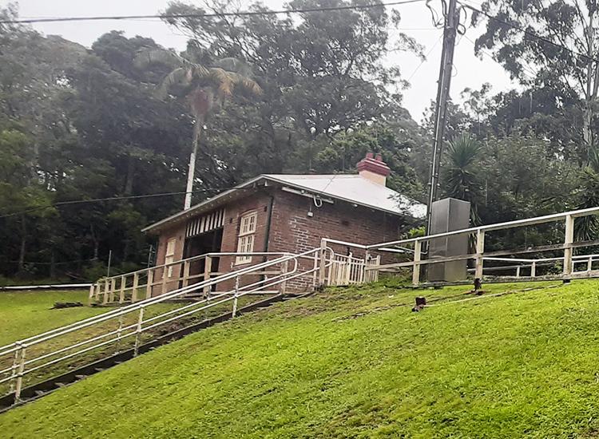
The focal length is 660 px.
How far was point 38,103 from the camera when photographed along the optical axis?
139 ft

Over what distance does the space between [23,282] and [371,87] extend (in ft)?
85.4

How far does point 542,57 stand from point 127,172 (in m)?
24.7

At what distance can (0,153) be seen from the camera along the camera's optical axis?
34.2m

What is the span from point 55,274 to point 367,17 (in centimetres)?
2731

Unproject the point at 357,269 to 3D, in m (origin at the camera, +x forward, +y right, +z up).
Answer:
(14.77, 1.30, -1.12)

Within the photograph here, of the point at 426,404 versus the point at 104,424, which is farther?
the point at 104,424

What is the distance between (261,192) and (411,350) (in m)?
10.6

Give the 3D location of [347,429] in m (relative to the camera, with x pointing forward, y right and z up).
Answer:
(5.56, 0.41, -1.78)

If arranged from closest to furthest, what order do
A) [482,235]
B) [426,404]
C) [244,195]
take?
[426,404]
[482,235]
[244,195]

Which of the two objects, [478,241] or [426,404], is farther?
[478,241]

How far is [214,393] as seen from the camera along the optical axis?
25.3 ft

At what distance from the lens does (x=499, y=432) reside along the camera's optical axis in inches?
181

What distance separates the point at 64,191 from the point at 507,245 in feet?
88.0

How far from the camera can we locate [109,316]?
10.8 metres

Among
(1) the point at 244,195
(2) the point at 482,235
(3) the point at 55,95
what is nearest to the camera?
(2) the point at 482,235

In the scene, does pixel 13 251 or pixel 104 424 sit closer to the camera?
pixel 104 424

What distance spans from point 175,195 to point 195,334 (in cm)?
2870

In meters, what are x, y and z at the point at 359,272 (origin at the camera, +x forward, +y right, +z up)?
(14.69, 1.35, -1.19)

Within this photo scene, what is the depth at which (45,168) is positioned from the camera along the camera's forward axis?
39188mm

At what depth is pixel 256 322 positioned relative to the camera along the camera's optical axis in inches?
440

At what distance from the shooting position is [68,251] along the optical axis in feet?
122

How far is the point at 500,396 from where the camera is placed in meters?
5.13
